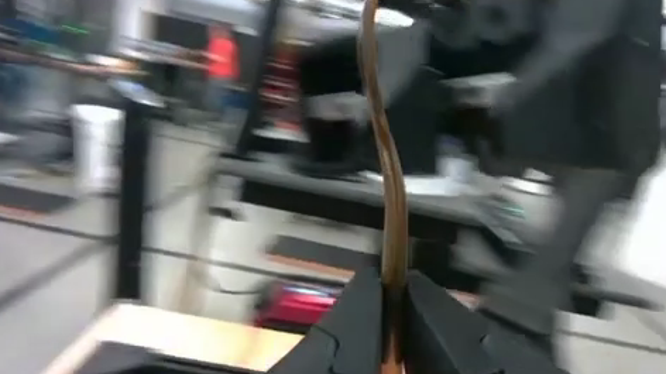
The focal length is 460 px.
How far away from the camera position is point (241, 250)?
9.380 feet

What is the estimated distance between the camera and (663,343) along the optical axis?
104.34 inches

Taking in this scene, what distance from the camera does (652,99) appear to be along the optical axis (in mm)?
140

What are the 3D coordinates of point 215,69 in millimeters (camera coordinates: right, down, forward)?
(-1246, -1237, 4951)

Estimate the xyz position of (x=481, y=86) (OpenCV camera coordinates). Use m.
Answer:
(0.058, -0.039, 0.177)

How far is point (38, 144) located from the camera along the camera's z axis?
12.639 feet

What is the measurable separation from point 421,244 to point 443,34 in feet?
2.097

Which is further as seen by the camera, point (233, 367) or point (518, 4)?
point (233, 367)

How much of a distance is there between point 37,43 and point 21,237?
76.63 inches

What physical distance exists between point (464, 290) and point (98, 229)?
2639 millimetres

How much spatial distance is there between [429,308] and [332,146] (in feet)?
0.485

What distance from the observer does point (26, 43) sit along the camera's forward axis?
3.643m

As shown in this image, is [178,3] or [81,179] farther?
[178,3]

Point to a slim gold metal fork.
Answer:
(384, 134)

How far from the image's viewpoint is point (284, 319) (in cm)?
150.6

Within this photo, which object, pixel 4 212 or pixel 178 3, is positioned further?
pixel 178 3

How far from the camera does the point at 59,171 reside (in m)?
3.620

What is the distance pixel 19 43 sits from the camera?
3608mm
